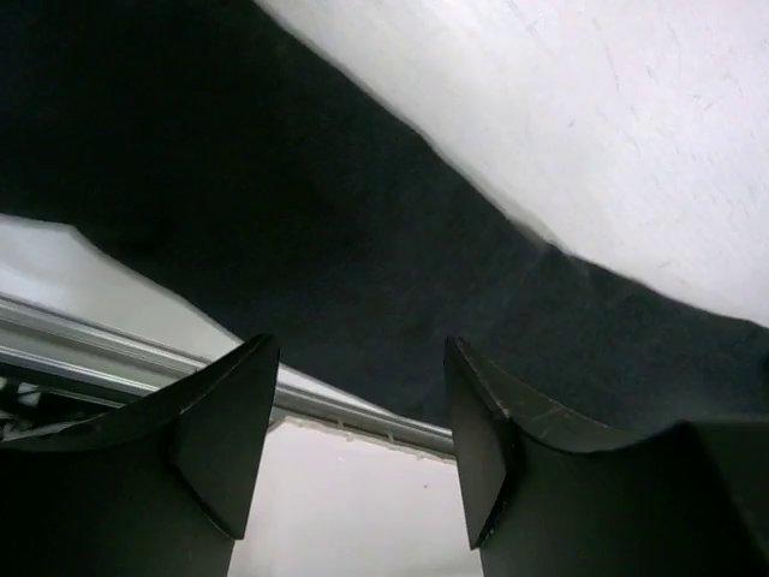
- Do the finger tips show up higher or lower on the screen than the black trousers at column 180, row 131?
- lower
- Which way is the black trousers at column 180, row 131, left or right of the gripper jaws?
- left
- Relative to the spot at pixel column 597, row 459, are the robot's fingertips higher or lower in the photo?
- higher
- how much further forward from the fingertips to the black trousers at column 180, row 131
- 63 mm
